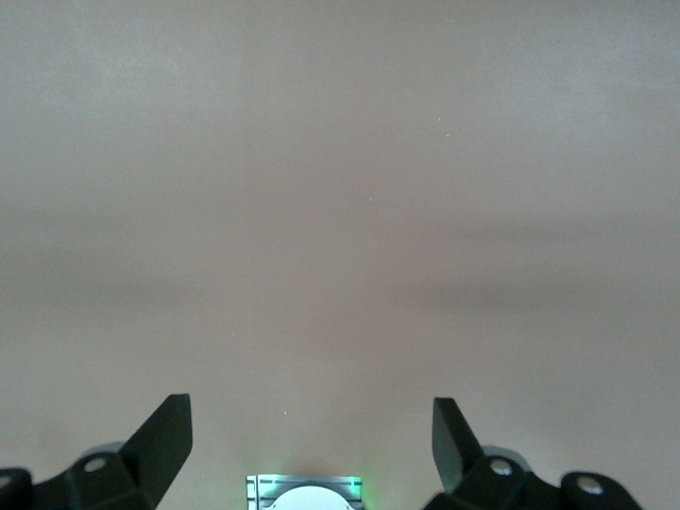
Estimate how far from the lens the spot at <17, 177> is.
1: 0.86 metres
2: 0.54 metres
2
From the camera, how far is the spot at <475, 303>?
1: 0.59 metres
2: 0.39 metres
1
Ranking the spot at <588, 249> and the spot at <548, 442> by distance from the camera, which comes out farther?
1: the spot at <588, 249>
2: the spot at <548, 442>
2
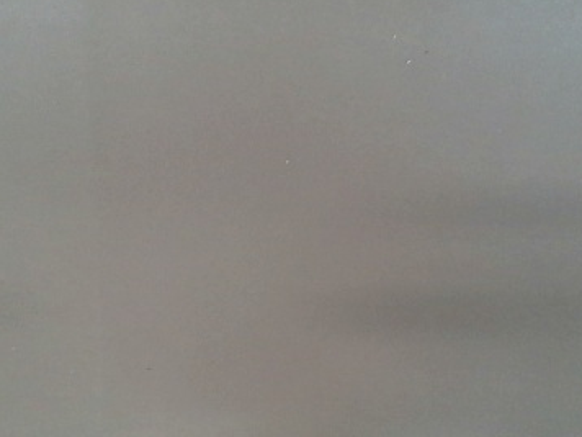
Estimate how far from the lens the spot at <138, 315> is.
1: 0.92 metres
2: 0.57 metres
2
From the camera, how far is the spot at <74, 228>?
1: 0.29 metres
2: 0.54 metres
2
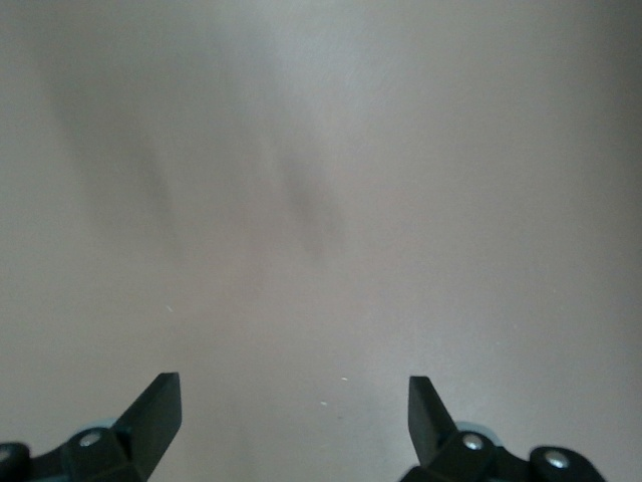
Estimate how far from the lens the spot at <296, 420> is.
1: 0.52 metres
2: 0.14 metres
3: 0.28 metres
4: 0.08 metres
3
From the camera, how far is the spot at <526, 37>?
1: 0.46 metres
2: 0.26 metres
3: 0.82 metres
2
